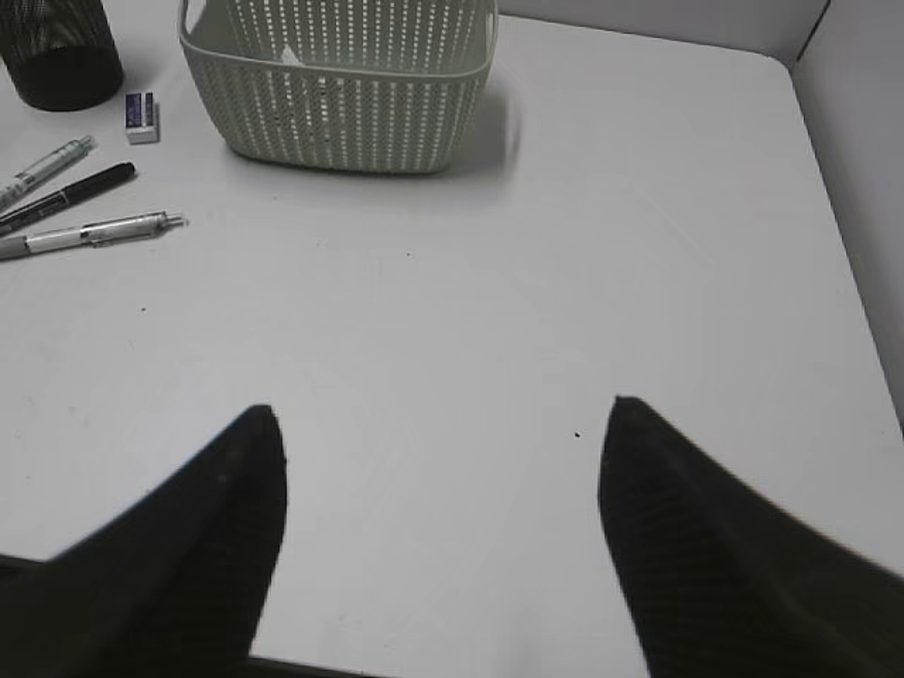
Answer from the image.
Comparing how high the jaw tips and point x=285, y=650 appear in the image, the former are higher.
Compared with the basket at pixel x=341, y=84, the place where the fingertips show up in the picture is lower.
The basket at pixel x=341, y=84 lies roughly 36.2 cm from the fingertips.
